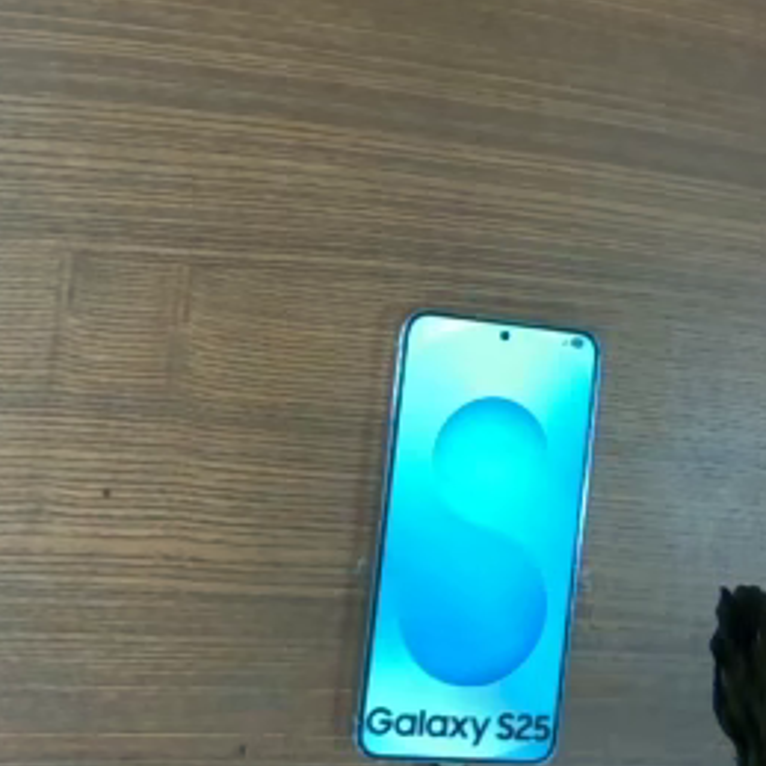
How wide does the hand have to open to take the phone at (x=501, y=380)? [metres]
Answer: about 0.067 metres
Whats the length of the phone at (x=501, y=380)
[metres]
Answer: about 0.144 metres
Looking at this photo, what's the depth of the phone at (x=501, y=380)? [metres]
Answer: about 0.317 metres
